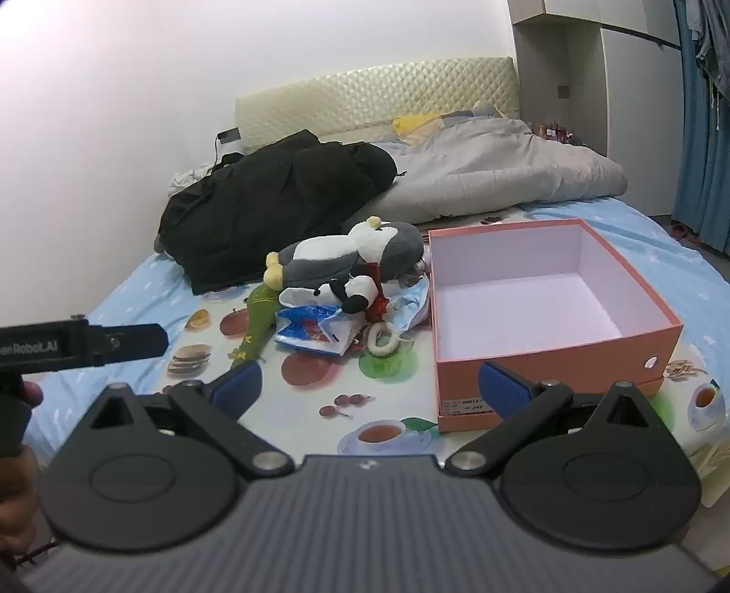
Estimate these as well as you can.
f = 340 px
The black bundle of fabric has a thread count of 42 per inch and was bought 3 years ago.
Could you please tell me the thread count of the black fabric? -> 42 per inch
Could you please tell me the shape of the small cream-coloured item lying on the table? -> A ring
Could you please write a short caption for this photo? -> A robot gripper faces a table of assorted items in a bedroom.
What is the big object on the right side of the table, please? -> It is an open, empty pink box with a white interior.
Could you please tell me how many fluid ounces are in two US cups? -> There are 16 US fluid ounces in two US cups.
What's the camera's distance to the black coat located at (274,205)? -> 2.6 feet.
